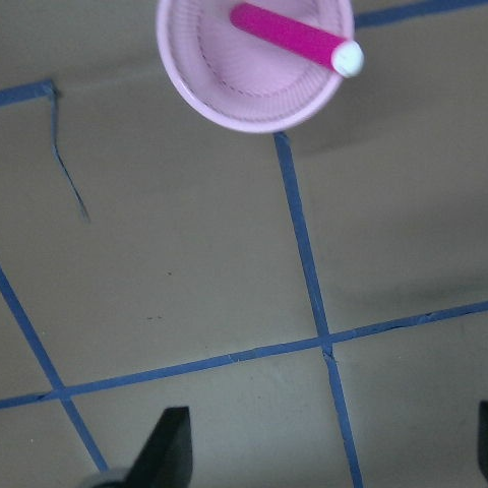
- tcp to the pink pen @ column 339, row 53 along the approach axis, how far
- roughly 67 mm
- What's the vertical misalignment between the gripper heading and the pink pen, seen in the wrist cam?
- 137 mm up
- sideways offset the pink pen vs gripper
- 7 mm to the right
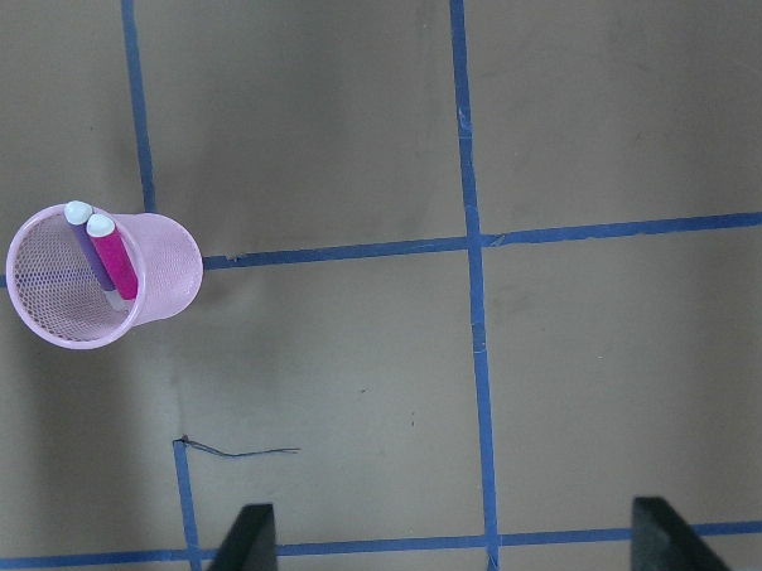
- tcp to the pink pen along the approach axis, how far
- roughly 200 mm
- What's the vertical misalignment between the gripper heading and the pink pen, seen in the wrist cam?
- 76 mm up
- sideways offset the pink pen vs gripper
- 193 mm to the left
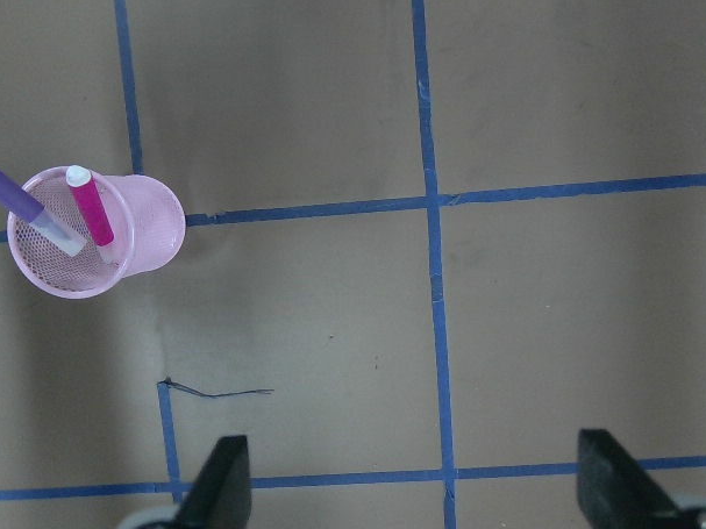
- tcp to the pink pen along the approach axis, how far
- roughly 200 mm
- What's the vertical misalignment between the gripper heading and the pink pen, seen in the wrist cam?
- 82 mm up
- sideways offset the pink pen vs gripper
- 201 mm to the left
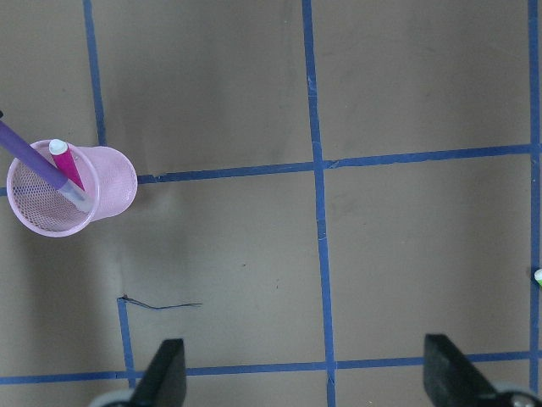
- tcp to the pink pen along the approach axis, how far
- roughly 198 mm
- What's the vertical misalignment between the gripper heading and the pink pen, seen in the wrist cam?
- 85 mm up
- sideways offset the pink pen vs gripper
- 201 mm to the left
